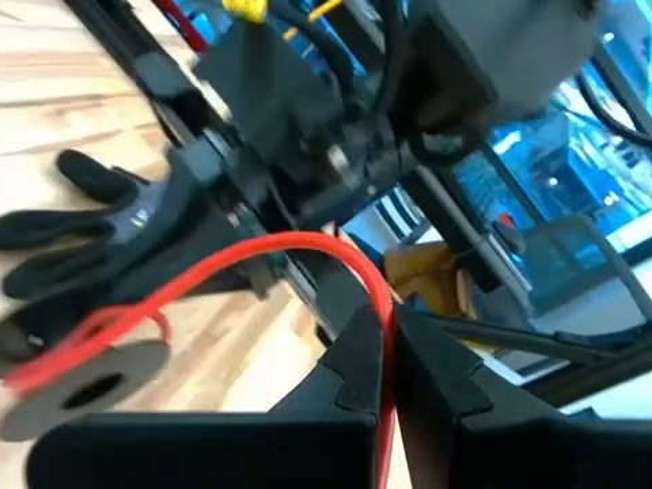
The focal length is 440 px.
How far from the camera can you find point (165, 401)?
0.32 metres

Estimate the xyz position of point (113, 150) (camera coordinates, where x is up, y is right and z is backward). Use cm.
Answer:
(9.0, -20.3, -42.3)

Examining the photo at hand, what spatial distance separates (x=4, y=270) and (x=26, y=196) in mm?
68

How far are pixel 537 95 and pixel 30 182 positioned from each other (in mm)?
349

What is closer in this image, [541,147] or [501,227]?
[501,227]

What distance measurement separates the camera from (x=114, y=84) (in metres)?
0.48

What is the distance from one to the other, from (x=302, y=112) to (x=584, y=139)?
133.79 inches

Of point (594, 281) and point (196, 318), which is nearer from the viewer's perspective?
point (196, 318)

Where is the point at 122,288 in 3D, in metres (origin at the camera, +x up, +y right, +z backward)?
(-0.019, -0.088, -0.191)

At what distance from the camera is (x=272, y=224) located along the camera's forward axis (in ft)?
0.64

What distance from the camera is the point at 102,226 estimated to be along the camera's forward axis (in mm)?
337

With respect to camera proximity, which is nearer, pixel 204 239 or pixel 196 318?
pixel 204 239

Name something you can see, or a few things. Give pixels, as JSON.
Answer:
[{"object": "thin red wire", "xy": [247, 247]}]

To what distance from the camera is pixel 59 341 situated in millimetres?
177

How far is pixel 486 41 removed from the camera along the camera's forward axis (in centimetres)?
15.2

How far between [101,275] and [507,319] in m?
0.82

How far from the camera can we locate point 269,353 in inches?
16.74

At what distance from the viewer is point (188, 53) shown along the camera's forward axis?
2.102ft
